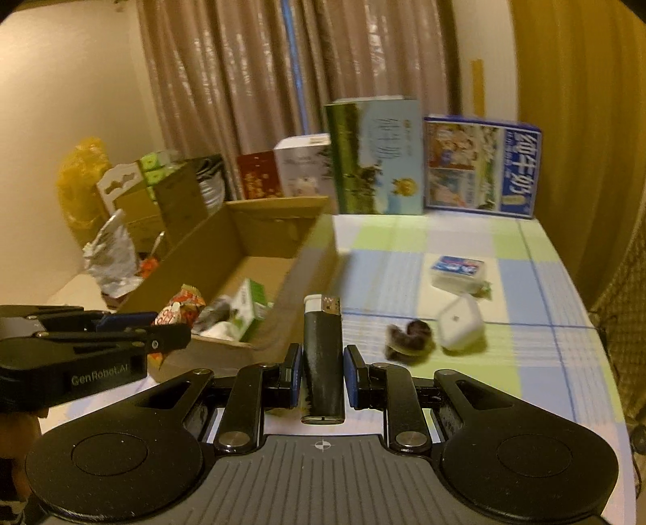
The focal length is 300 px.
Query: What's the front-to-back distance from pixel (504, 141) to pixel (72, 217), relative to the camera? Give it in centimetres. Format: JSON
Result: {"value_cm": 66.3}
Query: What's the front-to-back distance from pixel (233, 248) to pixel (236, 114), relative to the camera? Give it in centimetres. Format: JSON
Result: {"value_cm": 89.3}
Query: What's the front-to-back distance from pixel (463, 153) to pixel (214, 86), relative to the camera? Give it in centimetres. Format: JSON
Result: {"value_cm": 80.9}
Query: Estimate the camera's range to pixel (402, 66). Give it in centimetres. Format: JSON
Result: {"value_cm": 118.3}
